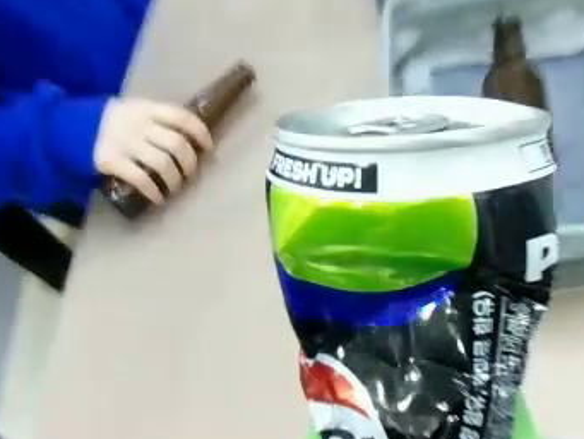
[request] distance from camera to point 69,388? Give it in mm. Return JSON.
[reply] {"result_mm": 503}
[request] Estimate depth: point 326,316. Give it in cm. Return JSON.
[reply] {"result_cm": 10.8}
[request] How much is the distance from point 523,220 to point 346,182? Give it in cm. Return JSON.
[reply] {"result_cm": 3.0}
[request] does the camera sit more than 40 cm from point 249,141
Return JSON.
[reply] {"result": true}
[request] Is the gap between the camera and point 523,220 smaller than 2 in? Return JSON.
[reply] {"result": false}
